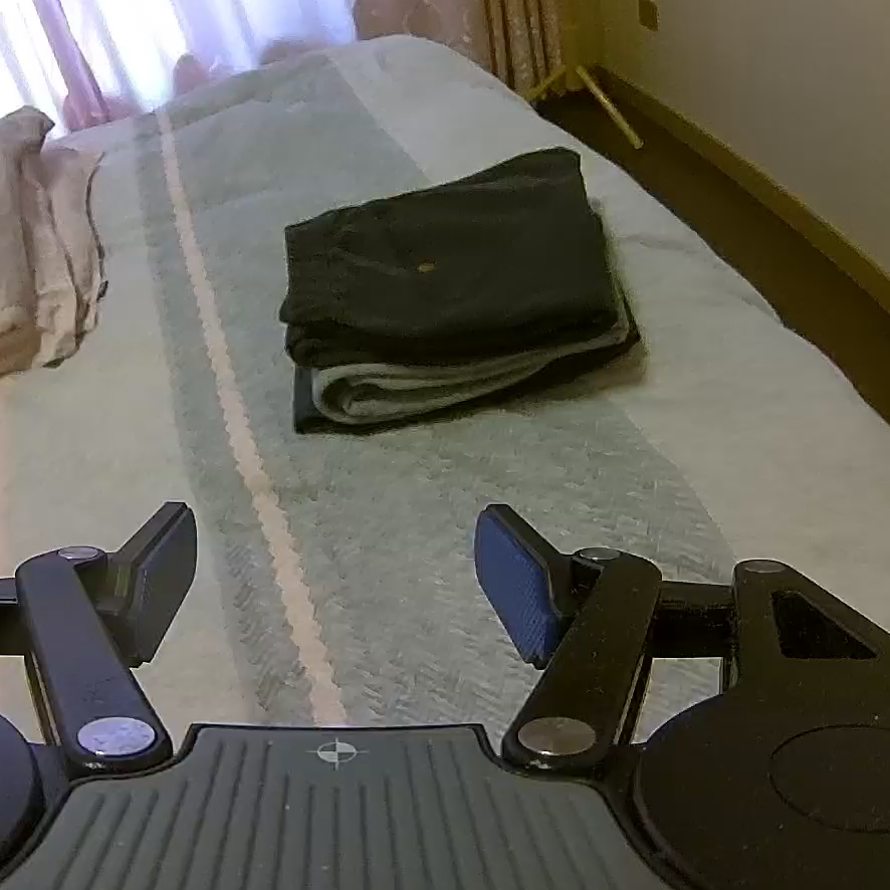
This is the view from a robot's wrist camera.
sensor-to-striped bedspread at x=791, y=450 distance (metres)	0.568
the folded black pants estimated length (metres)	0.311
